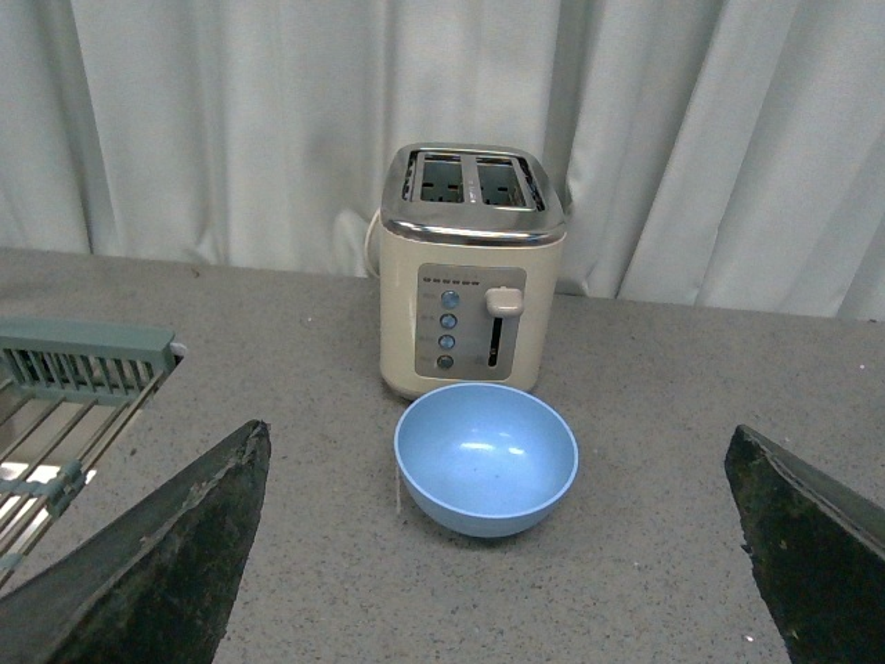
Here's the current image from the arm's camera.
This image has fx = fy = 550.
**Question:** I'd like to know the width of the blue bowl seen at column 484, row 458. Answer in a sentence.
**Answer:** The span of the blue bowl seen at column 484, row 458 from edge to edge is 0.131 m.

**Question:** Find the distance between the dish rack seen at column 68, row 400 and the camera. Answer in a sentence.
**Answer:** The dish rack seen at column 68, row 400 lies at roughly 0.596 m from the camera.

